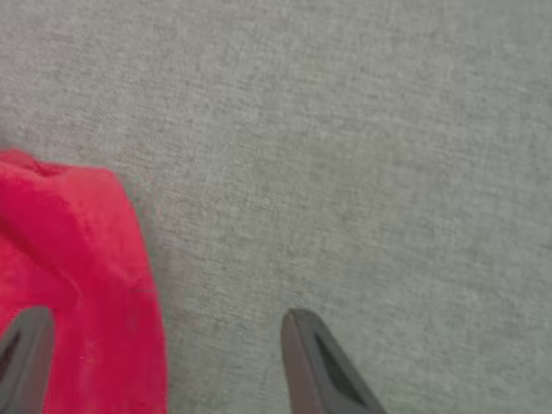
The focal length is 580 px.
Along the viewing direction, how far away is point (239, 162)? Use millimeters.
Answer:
That's 172 millimeters.
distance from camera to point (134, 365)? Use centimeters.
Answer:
13.8 centimeters, roughly.
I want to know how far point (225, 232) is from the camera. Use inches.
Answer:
That's 6.4 inches.
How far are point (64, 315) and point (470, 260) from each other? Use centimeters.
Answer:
Best guess: 10.9 centimeters.
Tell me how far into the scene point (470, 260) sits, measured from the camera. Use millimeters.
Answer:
Approximately 167 millimeters.
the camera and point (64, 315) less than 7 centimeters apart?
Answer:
Nope.
